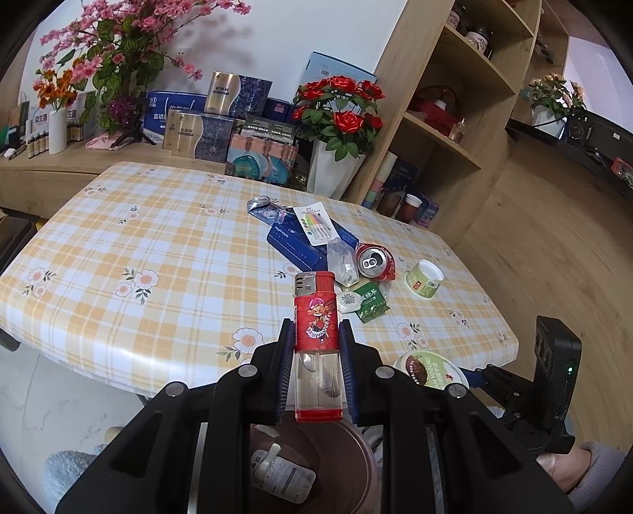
Which side edge of the image is the small green tub @ x=424, y=279 close to, right or left?
right
If I pad the canvas so the small green tub @ x=424, y=279 ends up centred, which side needs no padding, right or left?
left
